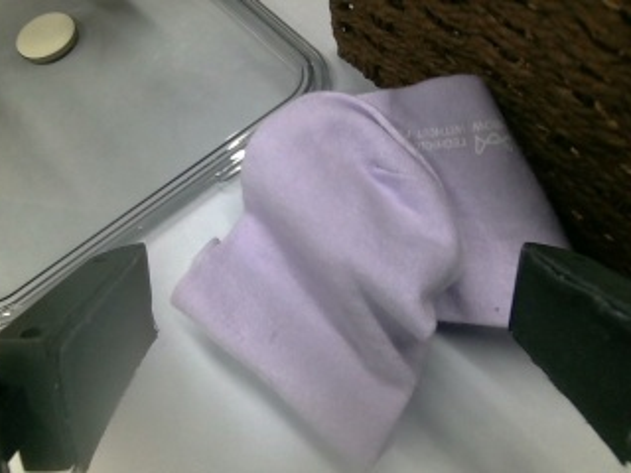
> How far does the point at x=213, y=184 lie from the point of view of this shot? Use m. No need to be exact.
0.19m
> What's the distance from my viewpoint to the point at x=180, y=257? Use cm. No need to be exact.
18cm
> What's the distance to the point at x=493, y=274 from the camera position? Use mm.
133mm
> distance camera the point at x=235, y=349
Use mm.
145mm
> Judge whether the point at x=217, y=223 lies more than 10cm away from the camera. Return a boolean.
true
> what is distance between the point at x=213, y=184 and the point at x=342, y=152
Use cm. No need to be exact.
7cm
